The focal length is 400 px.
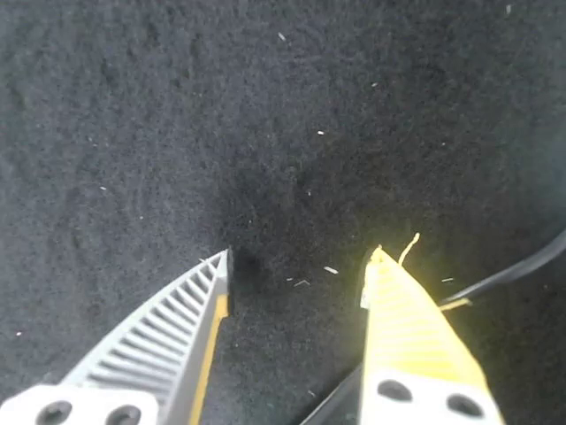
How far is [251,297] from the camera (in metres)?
0.124

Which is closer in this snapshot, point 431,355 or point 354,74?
point 431,355

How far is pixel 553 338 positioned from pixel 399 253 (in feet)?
0.180

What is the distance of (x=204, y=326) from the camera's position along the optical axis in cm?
9.1

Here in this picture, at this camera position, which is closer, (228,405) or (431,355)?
(431,355)

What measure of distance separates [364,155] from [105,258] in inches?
3.32

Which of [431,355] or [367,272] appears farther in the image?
[367,272]

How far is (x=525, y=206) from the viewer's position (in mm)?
118

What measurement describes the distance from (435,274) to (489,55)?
0.064 meters

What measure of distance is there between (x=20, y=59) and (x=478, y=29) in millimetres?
129

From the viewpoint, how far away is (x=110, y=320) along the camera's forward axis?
12.7 cm

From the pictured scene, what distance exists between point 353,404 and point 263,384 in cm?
2.9

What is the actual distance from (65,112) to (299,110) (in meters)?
0.068

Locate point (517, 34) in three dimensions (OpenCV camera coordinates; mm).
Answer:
(68, -48, 111)

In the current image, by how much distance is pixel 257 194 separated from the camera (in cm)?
12.0

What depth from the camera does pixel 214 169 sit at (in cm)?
11.9

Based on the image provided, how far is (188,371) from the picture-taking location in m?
0.079

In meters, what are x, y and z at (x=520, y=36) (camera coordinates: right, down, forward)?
(0.068, -0.047, 0.111)

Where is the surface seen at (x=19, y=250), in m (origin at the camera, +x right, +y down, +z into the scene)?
(-0.078, 0.013, 0.125)

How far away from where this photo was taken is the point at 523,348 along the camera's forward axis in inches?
4.87

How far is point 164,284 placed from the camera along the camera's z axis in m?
0.124
